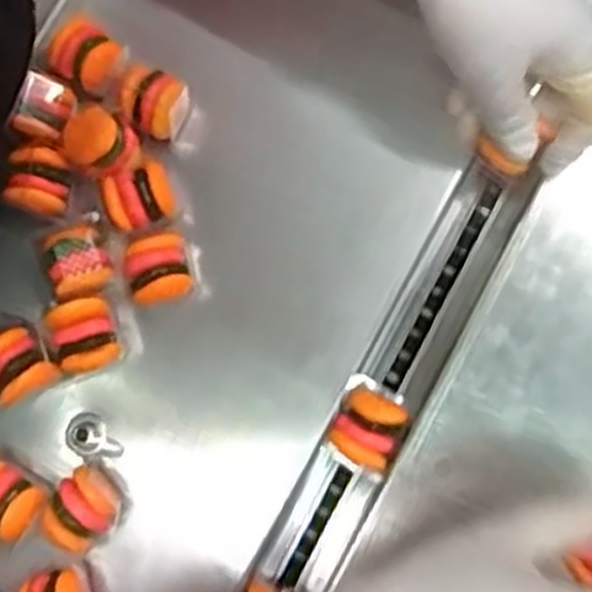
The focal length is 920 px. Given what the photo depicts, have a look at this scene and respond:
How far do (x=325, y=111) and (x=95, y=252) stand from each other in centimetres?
13.4

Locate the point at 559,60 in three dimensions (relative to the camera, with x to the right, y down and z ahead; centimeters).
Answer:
(11.3, -10.0, 38.3)

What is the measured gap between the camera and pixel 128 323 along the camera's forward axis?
0.456 metres

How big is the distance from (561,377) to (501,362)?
1.17 inches

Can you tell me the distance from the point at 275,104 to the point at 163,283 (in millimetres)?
114

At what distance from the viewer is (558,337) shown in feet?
1.440

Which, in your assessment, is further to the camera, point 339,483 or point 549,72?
point 339,483

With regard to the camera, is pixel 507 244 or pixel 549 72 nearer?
pixel 549 72

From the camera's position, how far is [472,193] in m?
0.472

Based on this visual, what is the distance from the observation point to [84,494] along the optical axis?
41.6 centimetres

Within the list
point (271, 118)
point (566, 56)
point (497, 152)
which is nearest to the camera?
point (566, 56)

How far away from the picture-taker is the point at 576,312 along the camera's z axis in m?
0.441

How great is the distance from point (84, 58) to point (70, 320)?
0.420ft

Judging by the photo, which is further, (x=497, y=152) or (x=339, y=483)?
(x=339, y=483)

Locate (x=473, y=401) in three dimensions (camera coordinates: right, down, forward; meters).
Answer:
(0.083, 0.049, 0.432)

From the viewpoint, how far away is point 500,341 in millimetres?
435

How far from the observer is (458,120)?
43.7cm

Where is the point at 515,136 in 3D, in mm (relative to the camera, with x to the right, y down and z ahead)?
(100, -73, 410)

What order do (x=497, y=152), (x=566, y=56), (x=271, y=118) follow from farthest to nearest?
(x=271, y=118) > (x=497, y=152) > (x=566, y=56)

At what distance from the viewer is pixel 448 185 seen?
442 mm

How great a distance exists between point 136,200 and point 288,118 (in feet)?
0.302

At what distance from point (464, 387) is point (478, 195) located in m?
0.103

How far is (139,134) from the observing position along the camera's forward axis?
445 millimetres
